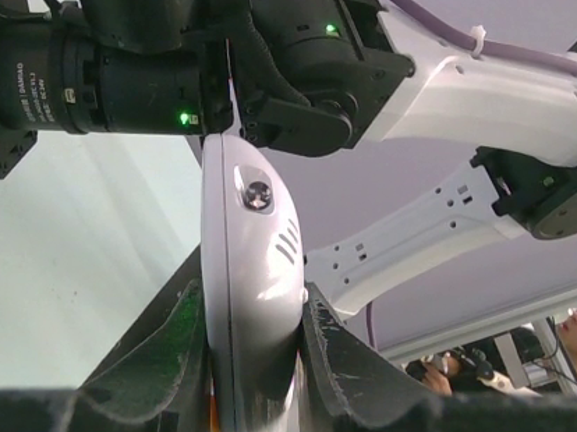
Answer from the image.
How far from the camera would you say the surface at (215, 414) is, in inches? Answer in JSON.

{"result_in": 4.6}

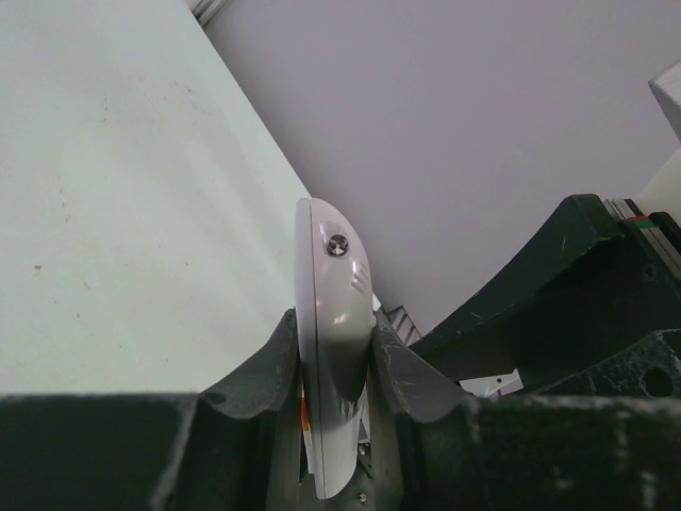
How far from the camera would you say the surface at (565, 295) is, in inches? Answer in JSON.

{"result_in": 6.2}

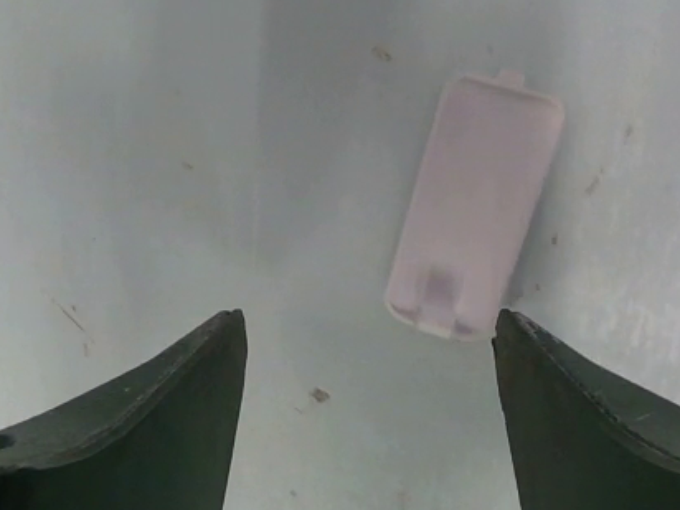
How far from the camera would you say the surface at (286, 255) is, in inches? Answer in JSON.

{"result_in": 6.5}

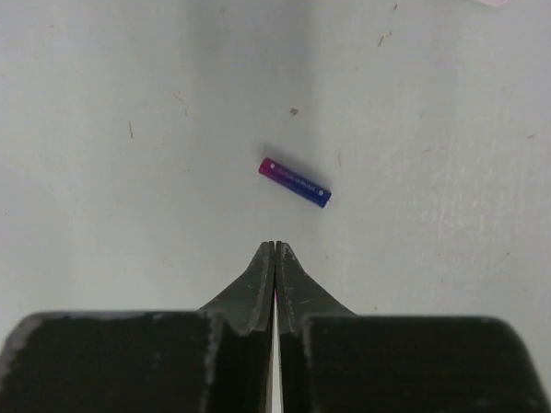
How far from the camera would you say the surface at (113, 292) is, in inches? Answer in JSON.

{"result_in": 10.2}

